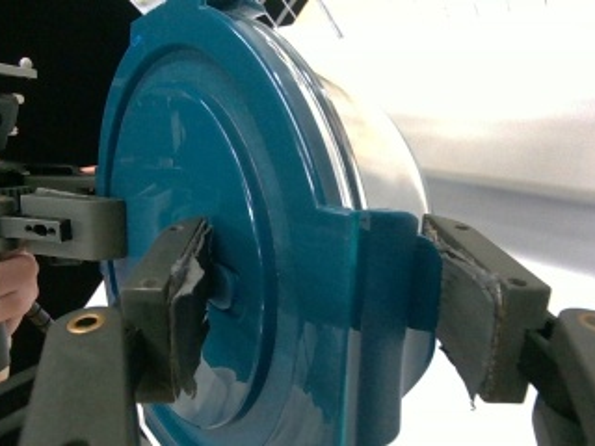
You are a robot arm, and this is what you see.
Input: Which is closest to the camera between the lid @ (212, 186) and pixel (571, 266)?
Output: The lid @ (212, 186) is the nearer one.
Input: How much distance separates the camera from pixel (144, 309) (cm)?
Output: Around 6.9 cm.
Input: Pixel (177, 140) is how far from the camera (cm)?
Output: Roughly 12.5 cm.
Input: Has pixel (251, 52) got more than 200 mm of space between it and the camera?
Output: No
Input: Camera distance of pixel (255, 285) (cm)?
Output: Depth: 9.1 cm.
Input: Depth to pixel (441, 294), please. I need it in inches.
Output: About 3.4 in.
